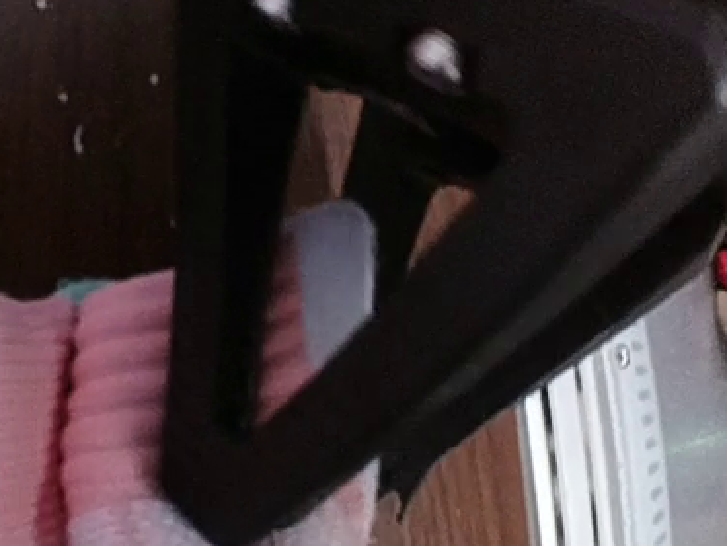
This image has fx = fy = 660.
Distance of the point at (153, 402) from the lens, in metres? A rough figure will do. 0.08 metres.
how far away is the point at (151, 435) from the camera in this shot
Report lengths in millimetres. 82 millimetres.
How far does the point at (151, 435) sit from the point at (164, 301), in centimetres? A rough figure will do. 2 centimetres.
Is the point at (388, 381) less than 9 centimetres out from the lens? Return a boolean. True
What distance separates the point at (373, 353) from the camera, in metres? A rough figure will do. 0.07 metres.
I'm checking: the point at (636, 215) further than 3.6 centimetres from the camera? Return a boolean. True
